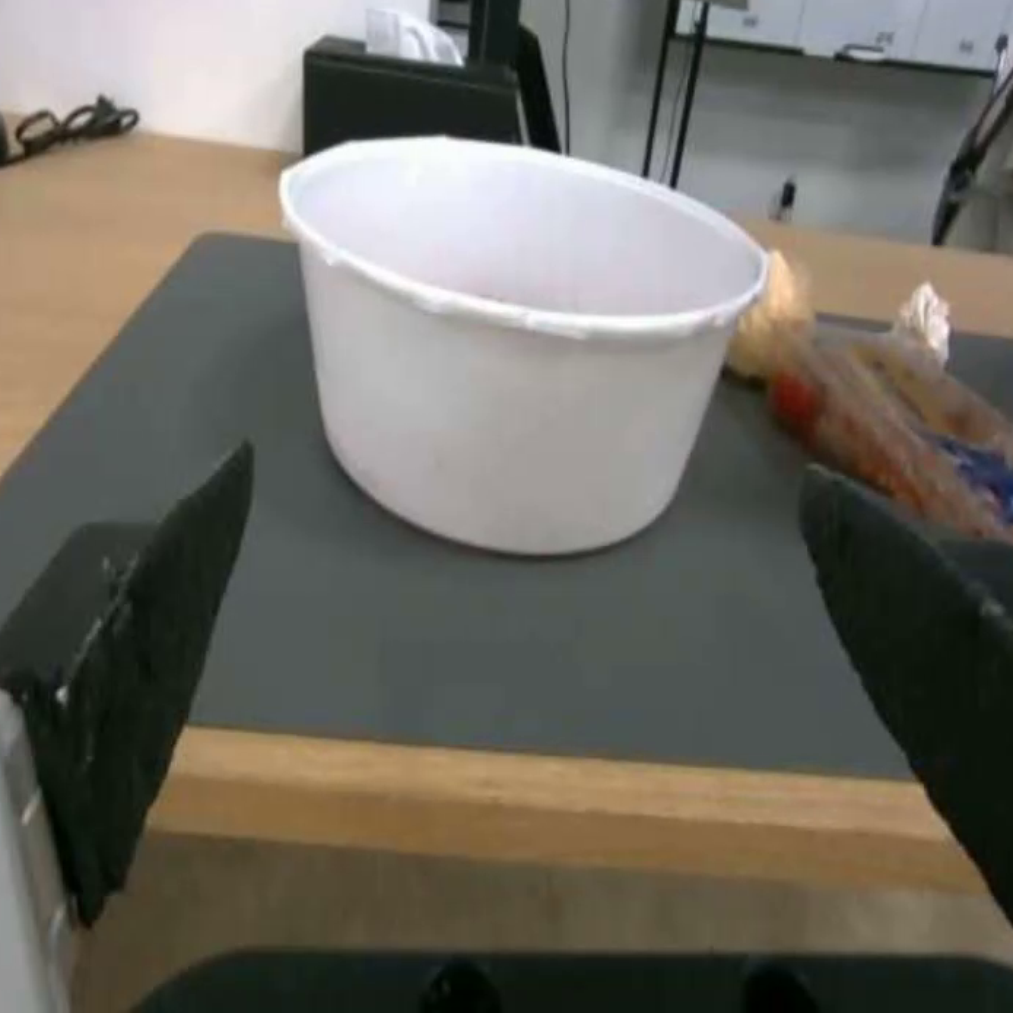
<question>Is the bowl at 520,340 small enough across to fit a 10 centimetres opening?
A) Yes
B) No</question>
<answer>B</answer>
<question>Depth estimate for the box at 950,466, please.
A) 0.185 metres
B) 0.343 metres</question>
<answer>B</answer>
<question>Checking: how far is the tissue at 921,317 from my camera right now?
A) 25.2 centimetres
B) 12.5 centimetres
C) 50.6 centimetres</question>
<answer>C</answer>
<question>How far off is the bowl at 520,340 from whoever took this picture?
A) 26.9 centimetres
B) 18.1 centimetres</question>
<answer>A</answer>
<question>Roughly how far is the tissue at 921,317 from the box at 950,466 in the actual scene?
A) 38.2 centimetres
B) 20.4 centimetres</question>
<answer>B</answer>
